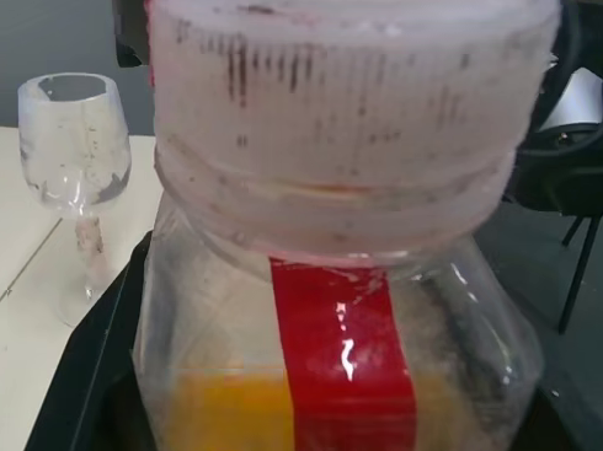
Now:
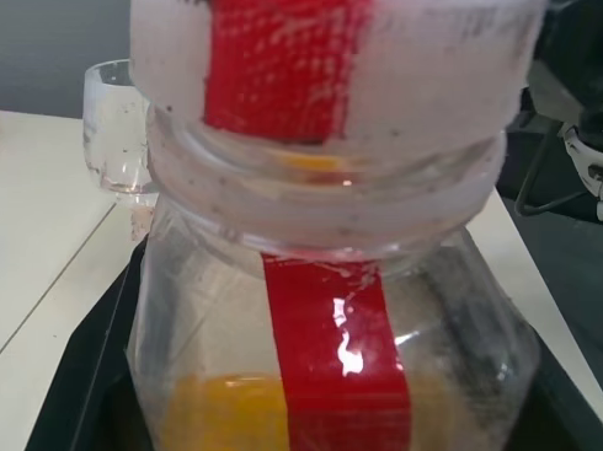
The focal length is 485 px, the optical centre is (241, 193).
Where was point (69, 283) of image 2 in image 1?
[18, 297]
